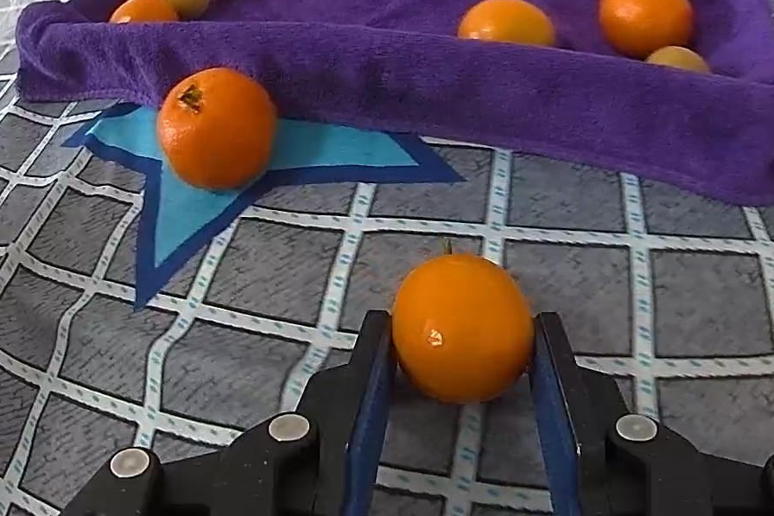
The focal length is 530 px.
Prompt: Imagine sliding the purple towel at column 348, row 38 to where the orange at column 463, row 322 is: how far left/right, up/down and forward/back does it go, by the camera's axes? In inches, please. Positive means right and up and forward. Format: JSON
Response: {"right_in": 1.5, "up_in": -3.0, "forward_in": -2.4}

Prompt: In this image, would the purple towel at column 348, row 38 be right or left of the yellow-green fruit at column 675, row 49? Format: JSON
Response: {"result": "left"}

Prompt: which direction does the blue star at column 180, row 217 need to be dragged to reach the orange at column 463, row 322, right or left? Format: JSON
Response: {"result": "right"}

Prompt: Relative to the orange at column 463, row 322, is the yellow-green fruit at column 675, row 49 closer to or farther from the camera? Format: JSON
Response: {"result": "farther"}

